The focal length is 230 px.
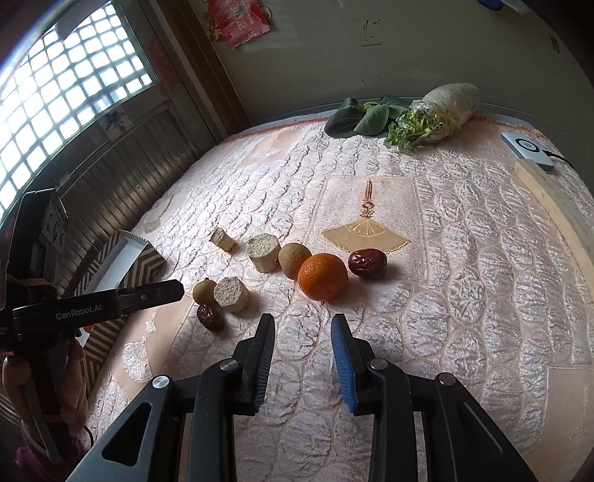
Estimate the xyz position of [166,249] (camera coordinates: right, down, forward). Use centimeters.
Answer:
(-18.6, -2.0, 28.6)

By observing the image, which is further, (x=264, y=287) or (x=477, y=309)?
(x=264, y=287)

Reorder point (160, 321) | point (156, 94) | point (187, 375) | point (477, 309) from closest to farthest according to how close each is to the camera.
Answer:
point (477, 309)
point (187, 375)
point (160, 321)
point (156, 94)

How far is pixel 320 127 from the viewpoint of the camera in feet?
1.25

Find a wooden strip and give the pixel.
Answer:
(557, 207)

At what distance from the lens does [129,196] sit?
0.44m

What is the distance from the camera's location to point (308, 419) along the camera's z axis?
0.368ft

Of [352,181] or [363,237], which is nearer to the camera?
[363,237]

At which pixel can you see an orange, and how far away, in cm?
[322, 276], 14.2 cm

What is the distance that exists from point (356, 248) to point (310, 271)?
0.06 m

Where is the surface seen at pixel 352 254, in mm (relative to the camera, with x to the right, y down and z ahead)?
(39, -6, 160)

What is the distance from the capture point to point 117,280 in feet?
0.98

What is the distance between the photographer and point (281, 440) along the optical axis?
108mm

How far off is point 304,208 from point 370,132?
182 mm

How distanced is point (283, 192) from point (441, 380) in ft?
0.84

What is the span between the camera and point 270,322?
0.11m

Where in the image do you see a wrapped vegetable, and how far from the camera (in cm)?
(438, 111), 19.7 cm

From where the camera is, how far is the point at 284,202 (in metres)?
0.26

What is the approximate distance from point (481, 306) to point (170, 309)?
272mm

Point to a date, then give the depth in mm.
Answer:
(368,263), 150 mm

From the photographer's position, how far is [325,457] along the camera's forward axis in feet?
0.31
